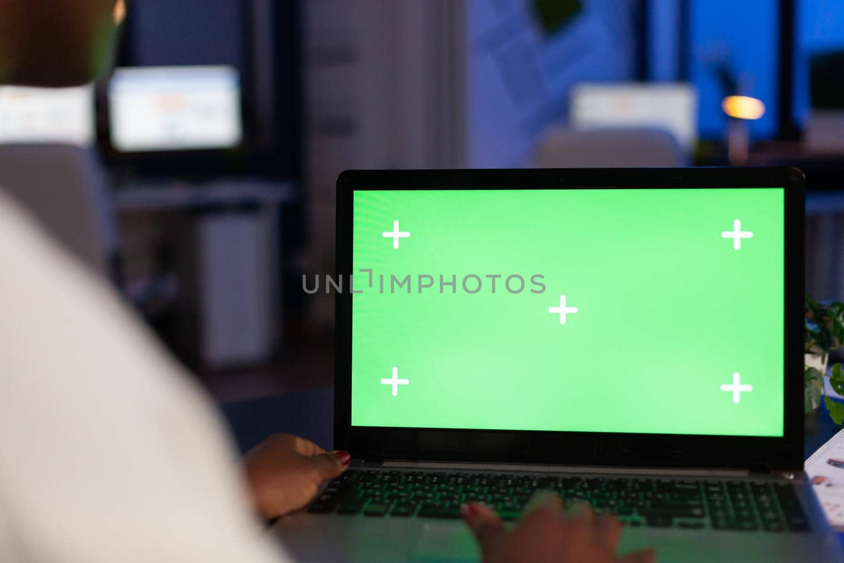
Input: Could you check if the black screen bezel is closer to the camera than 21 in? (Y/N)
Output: N
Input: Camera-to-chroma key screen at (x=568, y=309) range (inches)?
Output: approx. 46.3 in
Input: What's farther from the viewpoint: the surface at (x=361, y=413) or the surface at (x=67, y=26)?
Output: the surface at (x=361, y=413)
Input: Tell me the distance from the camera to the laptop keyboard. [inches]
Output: approx. 43.5 in
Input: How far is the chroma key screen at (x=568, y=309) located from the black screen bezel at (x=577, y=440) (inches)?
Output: approx. 4.5 in
